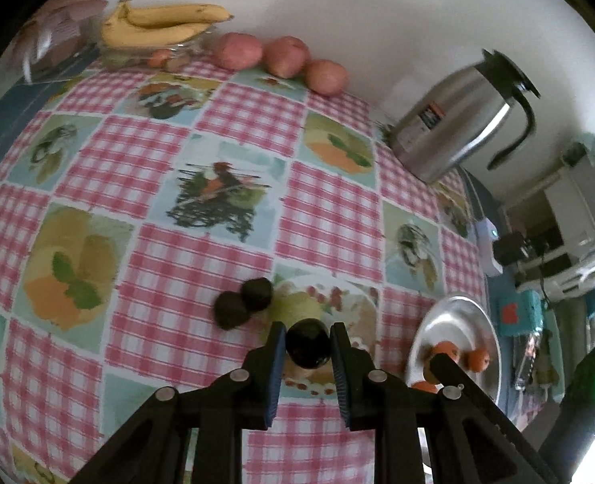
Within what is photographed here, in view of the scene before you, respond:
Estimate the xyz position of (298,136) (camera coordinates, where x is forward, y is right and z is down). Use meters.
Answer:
(0.295, 0.001, -0.136)

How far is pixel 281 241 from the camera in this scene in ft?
0.745

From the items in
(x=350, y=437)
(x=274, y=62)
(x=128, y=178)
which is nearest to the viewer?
(x=350, y=437)

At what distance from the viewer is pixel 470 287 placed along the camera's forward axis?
1.053 ft

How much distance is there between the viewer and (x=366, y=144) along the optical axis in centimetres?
34.7

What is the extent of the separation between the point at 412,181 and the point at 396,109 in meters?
0.190

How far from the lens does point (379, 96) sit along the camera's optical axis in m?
0.409

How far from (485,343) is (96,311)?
1.540ft

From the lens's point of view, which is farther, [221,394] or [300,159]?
[300,159]

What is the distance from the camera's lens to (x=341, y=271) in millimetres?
238

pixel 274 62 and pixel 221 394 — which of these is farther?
pixel 274 62

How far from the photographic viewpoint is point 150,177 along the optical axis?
0.203 metres

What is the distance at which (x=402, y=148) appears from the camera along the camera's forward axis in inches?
14.11

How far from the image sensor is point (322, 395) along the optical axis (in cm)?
18.2

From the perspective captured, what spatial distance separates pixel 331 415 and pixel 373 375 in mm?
151

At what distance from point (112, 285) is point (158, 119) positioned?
19.4 cm

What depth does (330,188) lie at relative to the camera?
0.913 feet

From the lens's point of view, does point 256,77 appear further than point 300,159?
Yes

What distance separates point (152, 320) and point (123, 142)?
19.3 centimetres

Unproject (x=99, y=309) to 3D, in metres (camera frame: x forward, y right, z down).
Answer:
(0.142, -0.158, 0.049)

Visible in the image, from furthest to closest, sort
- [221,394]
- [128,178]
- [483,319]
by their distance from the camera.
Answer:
[483,319] > [128,178] > [221,394]

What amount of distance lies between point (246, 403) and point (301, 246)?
17.7 centimetres

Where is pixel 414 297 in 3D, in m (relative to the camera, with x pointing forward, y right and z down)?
(0.264, 0.139, 0.064)
